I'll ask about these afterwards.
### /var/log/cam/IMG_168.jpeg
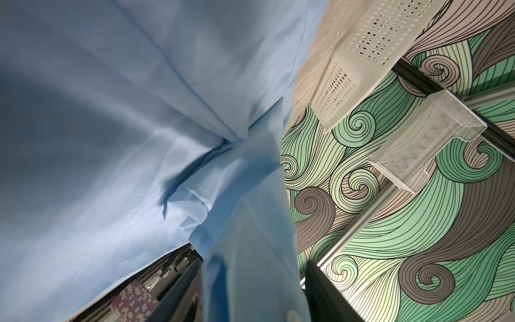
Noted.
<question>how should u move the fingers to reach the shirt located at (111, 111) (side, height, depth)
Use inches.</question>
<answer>left 1.8 inches / up 3.0 inches / back 0.0 inches</answer>
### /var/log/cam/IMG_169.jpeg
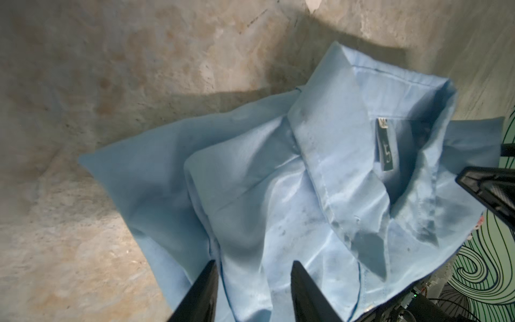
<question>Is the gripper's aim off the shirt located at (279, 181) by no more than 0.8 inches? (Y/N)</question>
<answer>N</answer>
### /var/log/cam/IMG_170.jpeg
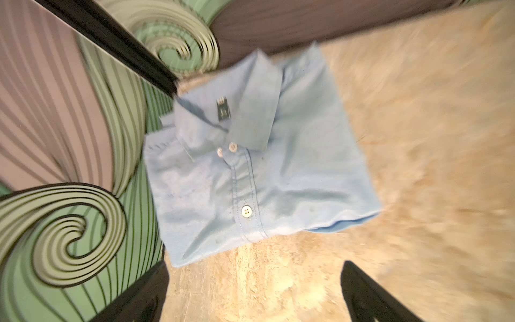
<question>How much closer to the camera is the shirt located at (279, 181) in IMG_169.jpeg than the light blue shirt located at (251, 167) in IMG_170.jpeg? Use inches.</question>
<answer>4.5 inches</answer>
